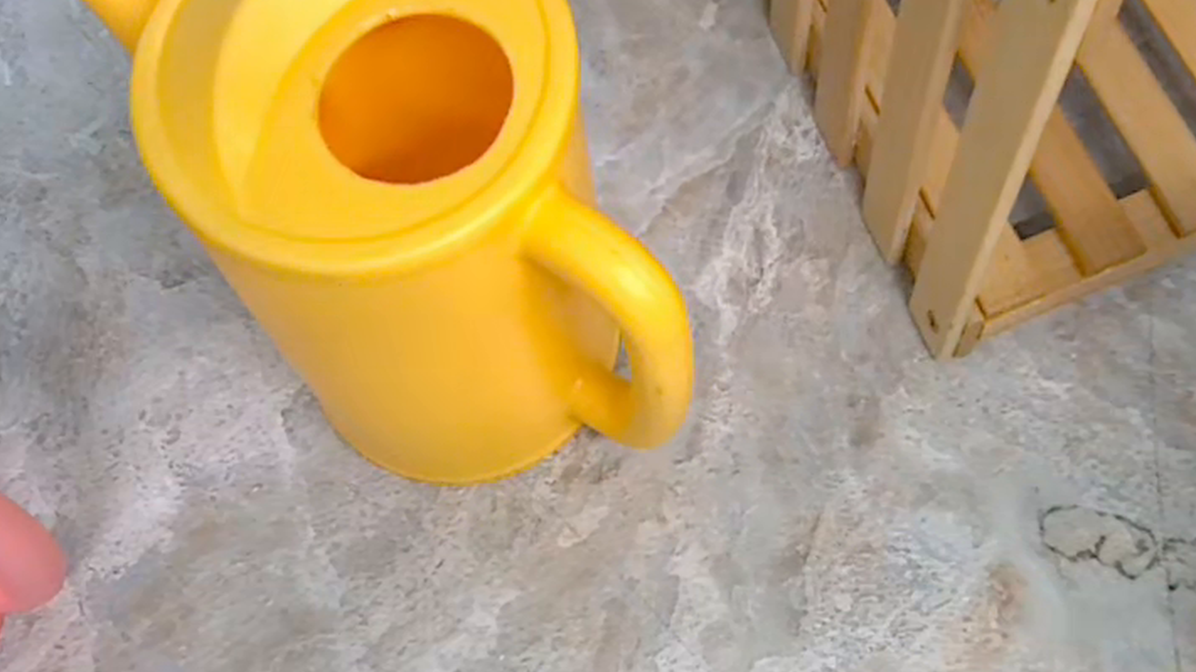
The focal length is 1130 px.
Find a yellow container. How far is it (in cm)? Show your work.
Location: (361, 37)
Endpoints: (204, 243), (578, 64)
Size in the image = √((578 - 204)² + (243 - 64)²) = 415 px
True size ≈ 8.3 cm
Depth = focal length · true size / size in the image = 1130 · 8.3 / 415 = 22.6 cm
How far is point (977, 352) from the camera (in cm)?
34.4
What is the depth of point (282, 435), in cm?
33.7
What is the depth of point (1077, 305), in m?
0.35
